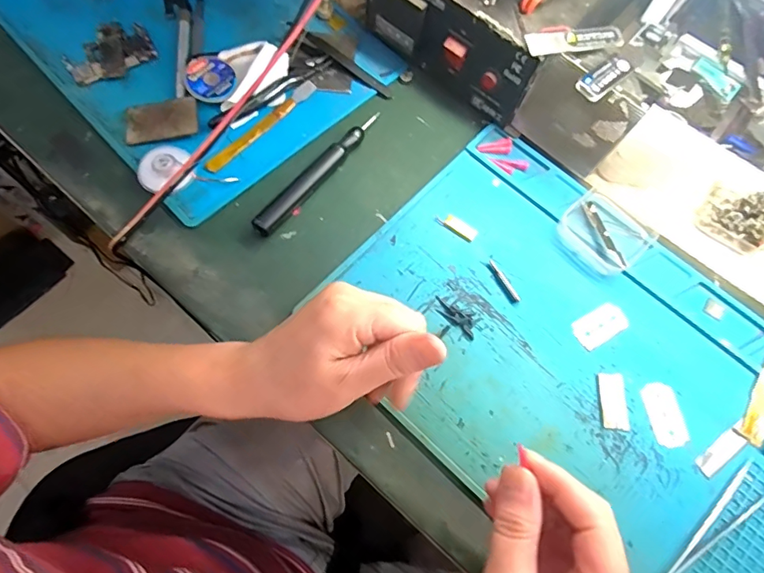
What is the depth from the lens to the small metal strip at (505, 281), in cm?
35.7
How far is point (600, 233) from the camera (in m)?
0.363
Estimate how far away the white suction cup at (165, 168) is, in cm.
36.9
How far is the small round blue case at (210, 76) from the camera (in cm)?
39.9
